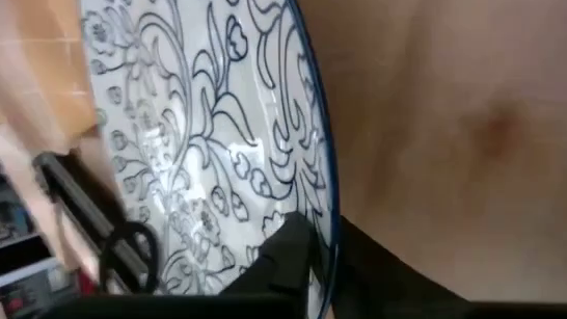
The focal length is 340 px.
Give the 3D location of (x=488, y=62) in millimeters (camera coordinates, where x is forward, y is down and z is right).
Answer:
(82, -23, 49)

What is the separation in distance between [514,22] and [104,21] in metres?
0.160

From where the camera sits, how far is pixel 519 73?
0.078 m

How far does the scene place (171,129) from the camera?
152mm

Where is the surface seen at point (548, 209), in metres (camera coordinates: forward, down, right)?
(0.081, 0.012, 0.063)

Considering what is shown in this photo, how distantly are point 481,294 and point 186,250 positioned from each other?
0.408 ft

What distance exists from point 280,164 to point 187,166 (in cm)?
6.0

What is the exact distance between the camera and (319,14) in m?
0.110

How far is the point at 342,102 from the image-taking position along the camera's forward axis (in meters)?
0.112

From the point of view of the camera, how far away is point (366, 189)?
11.4 cm

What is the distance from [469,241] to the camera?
94 millimetres

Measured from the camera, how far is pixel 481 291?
95 mm

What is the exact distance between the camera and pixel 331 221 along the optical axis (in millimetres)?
84

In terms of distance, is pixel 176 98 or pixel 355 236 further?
pixel 176 98

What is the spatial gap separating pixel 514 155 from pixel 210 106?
0.099 m

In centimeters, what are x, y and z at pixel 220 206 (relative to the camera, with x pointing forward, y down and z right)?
(13.9, 2.0, -2.6)

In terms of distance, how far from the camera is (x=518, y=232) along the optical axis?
8.6 cm

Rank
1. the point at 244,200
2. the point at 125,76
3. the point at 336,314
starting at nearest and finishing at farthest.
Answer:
the point at 336,314
the point at 244,200
the point at 125,76

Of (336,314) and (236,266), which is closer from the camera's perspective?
(336,314)

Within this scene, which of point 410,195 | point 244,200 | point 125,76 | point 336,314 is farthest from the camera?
point 125,76

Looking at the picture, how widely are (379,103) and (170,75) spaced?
3.47 inches

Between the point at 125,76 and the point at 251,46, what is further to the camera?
the point at 125,76
